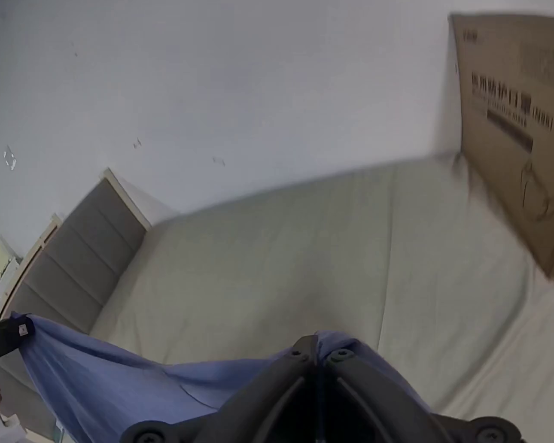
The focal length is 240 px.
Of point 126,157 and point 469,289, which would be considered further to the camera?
point 126,157

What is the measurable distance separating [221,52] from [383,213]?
28.91 inches

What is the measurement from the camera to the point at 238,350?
489 mm

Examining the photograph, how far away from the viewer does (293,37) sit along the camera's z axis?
62.9 centimetres

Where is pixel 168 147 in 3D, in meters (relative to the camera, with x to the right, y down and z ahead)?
(-0.464, -0.313, 0.952)

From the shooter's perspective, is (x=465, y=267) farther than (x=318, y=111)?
No

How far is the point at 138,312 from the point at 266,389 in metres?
0.85

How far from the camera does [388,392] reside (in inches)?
2.25

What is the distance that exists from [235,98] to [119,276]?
90.5 cm

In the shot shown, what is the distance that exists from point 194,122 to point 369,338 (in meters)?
0.91

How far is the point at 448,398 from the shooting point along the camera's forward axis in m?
0.25

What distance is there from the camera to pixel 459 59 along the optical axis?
52.0 cm

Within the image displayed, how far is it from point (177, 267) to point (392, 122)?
91.2 cm

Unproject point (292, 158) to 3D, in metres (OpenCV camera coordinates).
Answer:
(0.055, -0.237, 0.902)

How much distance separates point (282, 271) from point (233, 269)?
16.4cm

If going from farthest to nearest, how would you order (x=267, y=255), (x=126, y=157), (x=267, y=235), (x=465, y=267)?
(x=126, y=157) > (x=267, y=235) > (x=267, y=255) > (x=465, y=267)

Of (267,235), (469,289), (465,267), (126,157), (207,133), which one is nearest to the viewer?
(469,289)

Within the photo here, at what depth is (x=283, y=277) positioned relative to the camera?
1.983ft

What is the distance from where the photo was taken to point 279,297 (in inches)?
22.01

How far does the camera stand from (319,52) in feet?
2.12

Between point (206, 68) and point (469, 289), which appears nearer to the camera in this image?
point (469, 289)

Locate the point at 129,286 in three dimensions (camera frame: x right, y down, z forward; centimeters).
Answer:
(-61.6, 25.0, 88.3)

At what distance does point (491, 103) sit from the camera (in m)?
0.43
